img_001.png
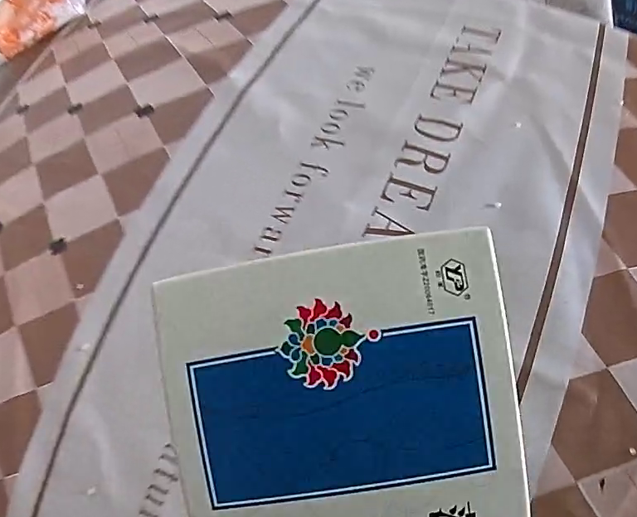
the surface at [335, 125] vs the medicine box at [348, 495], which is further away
The surface at [335, 125].

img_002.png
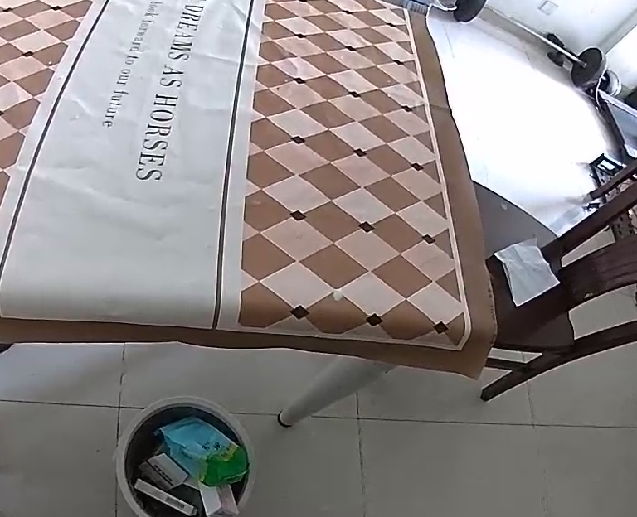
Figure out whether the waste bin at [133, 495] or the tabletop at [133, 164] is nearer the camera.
The tabletop.

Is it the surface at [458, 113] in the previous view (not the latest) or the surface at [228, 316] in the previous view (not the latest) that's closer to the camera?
The surface at [228, 316] in the previous view (not the latest).

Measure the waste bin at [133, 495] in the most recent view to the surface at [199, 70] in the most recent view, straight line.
667 mm.

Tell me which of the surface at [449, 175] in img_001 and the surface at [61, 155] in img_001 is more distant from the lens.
The surface at [61, 155] in img_001.

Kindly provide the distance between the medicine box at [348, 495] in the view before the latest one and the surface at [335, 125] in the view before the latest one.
272 mm.

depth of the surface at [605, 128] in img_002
2665 mm.

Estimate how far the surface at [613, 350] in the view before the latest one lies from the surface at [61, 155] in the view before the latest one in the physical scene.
416 mm.

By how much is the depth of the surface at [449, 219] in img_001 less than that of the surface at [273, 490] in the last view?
776 mm.

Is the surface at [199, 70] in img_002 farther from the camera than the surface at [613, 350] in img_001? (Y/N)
Y.

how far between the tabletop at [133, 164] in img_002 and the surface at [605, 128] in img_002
2945 mm.

